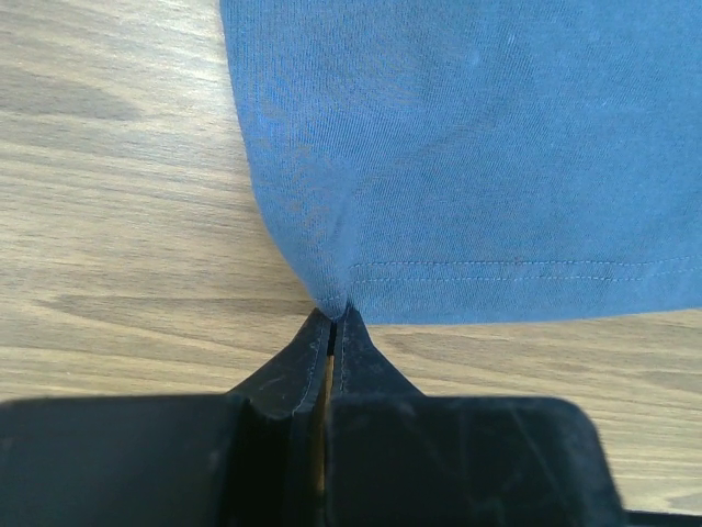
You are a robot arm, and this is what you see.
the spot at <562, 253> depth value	14.5 cm
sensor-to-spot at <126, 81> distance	10.8 cm
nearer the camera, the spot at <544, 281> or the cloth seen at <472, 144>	the cloth seen at <472, 144>
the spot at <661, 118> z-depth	12.2 cm
